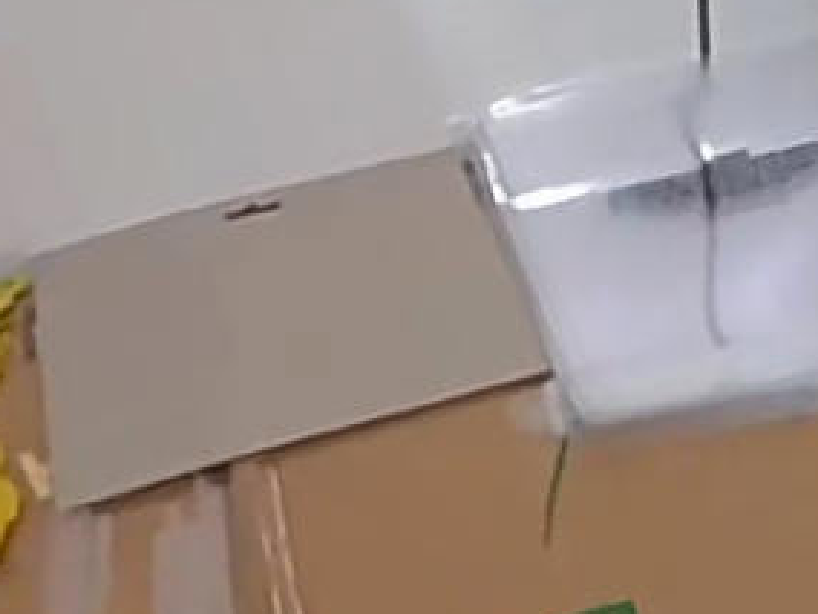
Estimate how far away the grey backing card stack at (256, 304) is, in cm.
70.3
